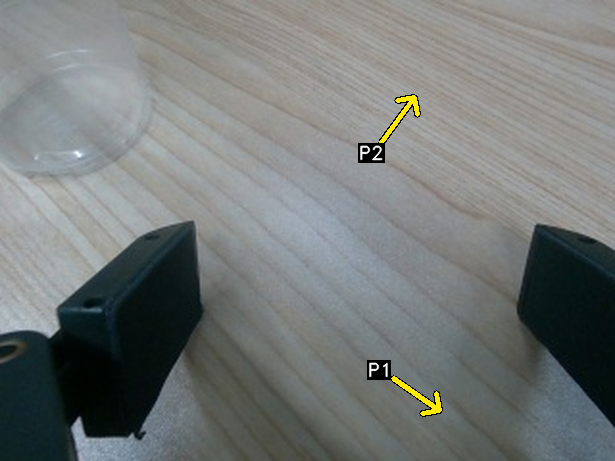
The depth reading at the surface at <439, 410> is 0.090 meters.
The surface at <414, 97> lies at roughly 0.135 meters from the camera.
